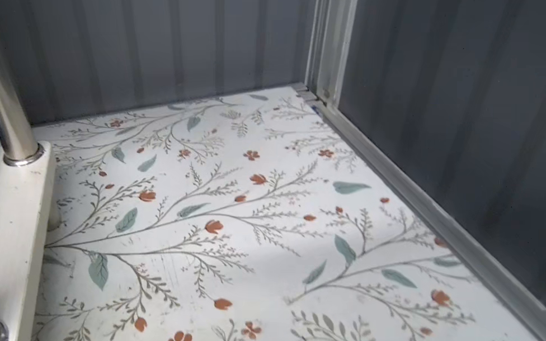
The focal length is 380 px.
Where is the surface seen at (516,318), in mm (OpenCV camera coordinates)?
(149, 91, 271)

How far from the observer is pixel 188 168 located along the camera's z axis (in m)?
0.37

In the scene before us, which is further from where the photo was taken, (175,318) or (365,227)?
(365,227)

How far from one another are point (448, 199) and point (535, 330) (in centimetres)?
15.0

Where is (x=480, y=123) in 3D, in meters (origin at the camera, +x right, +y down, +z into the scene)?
(0.165, -0.033, 0.368)

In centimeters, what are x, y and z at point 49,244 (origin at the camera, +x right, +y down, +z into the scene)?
(-18.4, 5.6, 27.4)

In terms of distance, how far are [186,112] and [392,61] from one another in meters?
0.23

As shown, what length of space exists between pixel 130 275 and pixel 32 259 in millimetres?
85

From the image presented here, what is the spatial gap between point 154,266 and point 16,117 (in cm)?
14.3

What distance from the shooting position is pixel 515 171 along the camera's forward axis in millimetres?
340

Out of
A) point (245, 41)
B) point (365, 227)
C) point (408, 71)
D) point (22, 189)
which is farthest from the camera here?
point (245, 41)

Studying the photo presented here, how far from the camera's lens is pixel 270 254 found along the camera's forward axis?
0.29 meters

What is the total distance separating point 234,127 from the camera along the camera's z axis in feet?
1.45

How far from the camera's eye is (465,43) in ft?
1.23

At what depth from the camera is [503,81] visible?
346 mm

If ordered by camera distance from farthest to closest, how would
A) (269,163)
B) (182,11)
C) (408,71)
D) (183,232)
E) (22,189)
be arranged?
(182,11) > (408,71) > (269,163) > (183,232) > (22,189)

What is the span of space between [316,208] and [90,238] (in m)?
0.19

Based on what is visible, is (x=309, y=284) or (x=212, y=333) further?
(x=309, y=284)

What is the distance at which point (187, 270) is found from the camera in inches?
10.56

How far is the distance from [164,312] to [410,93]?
1.086 ft

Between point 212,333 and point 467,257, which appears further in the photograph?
point 467,257

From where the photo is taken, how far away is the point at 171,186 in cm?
34.7

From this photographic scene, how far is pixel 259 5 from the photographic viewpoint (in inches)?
20.01
